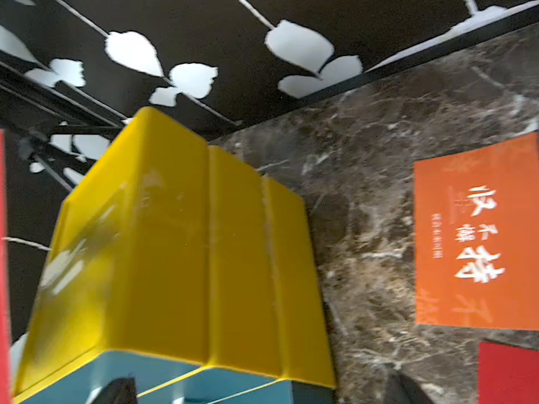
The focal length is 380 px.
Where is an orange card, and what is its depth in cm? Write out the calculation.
Position in the image: (483, 235)
Opposite edges: (467, 152), (491, 328)
Size in the image = sqrt((491 - 467)**2 + (328 - 152)**2) = 178 px
True size ~ 13.9 cm
Distance from the camera = focal length * true size / size in the image = 380 * 13.9 / 178 = 29.7 cm
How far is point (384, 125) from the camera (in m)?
0.427
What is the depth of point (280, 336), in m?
0.324
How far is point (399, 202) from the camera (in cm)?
37.7
